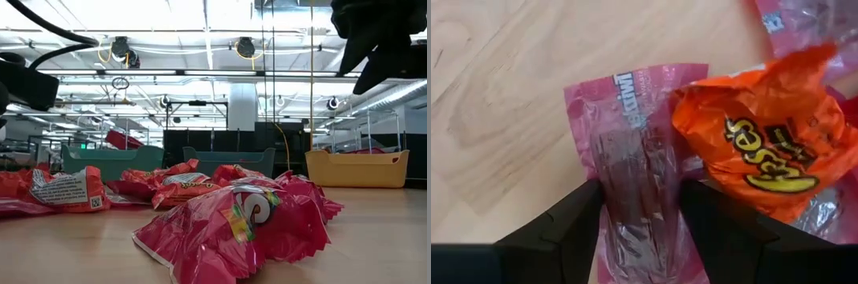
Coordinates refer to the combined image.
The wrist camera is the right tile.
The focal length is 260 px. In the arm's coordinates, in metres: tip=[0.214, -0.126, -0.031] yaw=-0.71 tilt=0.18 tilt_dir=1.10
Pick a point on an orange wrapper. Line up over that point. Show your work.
Orange wrapper: at (767, 144)
Spot straight below the gripper: (640, 192)
Gap right in the image ≈ 0.035 m
Gap up in the image ≈ 0.026 m
Image right, in the arm's axes = (cos(yaw), sin(yaw)) = (cos(-0.71), sin(-0.71)) = (0.758, -0.652)
Image up, in the arm's axes = (-sin(yaw), cos(yaw)) = (0.652, 0.758)
Move = gap right * image right + gap up * image up = 0.035 * (0.758, -0.652) + 0.026 * (0.652, 0.758) = (0.043, -0.003) m
Goal = tip + move = (0.214, -0.126) + (0.043, -0.003) = (0.257, -0.129) m
Distance to move = sqrt(0.043^2 + (-0.003)^2) = 0.043 m
Lined up already (within 0.02 m)? 0.043 >= 0.02, so no
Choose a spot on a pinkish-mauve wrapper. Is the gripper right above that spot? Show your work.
Pinkish-mauve wrapper: at (635, 136)
Spot straight below the gripper: (640, 192)
Gap right in the image ≈ -0.003 m
Gap up in the image ≈ 0.026 m
Image right, in the arm's axes = (cos(yaw), sin(yaw)) = (cos(-0.71), sin(-0.71)) = (0.758, -0.652)
Image up, in the arm's axes = (-sin(yaw), cos(yaw)) = (0.652, 0.758)
Move = gap right * image right + gap up * image up = -0.003 * (0.758, -0.652) + 0.026 * (0.652, 0.758) = (0.015, 0.022) m
Goal = tip + move = (0.214, -0.126) + (0.015, 0.022) = (0.229, -0.104) m
Distance to move = sqrt(0.015^2 + 0.022^2) = 0.027 m
Lined up (within 0.02 m)? 0.027 >= 0.02, so no
